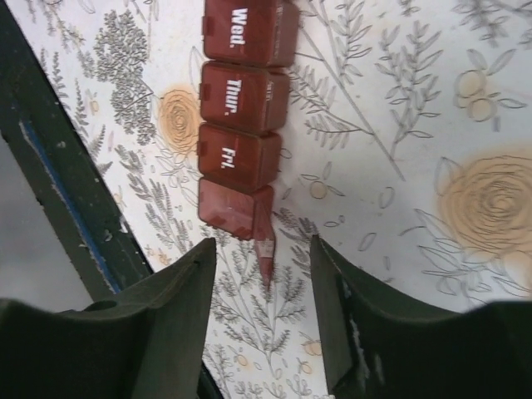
- Are the gripper and the dark red pill organiser seen at x=246, y=32 aligned to within 0.03 meters? (Y/N)
= N
- Would a 0.03 meters advance of the TCP along its approach vector fall short of the dark red pill organiser seen at x=246, y=32? (Y/N)
= Y
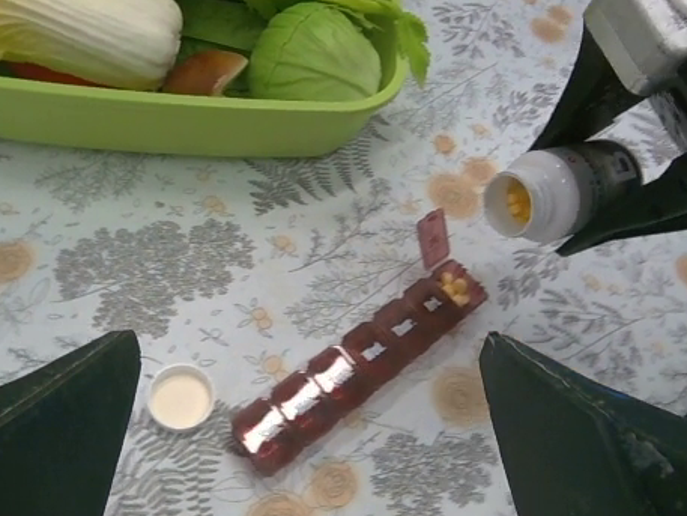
- Would a 0.03 meters advance of the TCP along its approach vector fall short of the dark red pill organiser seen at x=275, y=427? (Y/N)
= Y
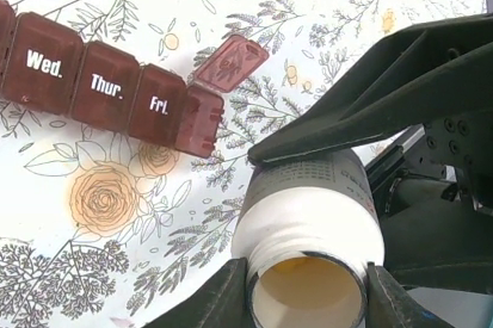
- Would a 0.051 meters advance of the TCP along its approach vector fall short of the dark red pill organiser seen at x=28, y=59? (Y/N)
= Y
